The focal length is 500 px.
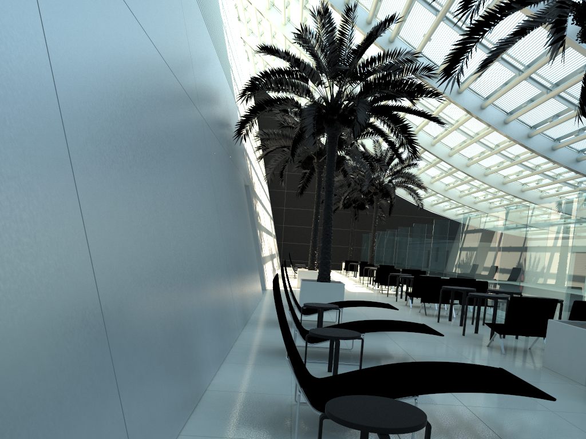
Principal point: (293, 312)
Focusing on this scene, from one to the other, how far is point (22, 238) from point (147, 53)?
326 cm

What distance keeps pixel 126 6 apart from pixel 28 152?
8.68 feet

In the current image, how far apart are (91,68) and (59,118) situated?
75cm

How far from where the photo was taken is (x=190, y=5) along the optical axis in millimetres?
8016

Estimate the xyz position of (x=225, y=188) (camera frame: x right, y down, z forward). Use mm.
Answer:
(-1198, -2199, 8888)

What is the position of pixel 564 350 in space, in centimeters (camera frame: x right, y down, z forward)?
(341, 48, 626)

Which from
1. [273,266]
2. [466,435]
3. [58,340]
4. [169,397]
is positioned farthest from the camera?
[273,266]

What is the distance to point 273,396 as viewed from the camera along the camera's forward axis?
460cm

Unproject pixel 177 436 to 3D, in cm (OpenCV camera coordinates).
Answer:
(-81, 88, 352)

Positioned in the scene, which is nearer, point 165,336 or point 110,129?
point 110,129

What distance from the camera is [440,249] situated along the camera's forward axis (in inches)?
664

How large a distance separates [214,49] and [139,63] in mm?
7769

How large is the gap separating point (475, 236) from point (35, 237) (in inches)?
537

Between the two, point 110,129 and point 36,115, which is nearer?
point 36,115

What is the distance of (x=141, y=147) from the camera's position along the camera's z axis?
375cm

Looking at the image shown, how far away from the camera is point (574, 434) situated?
4.10 metres

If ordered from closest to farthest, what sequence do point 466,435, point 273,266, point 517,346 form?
1. point 466,435
2. point 517,346
3. point 273,266

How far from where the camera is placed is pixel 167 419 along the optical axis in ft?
10.9

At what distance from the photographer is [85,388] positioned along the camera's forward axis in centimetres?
221

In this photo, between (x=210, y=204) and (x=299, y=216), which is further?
(x=299, y=216)

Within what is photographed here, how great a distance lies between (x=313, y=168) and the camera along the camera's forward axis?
17720mm

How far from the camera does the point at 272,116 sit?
35077 mm

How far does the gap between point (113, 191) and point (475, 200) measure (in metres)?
29.4
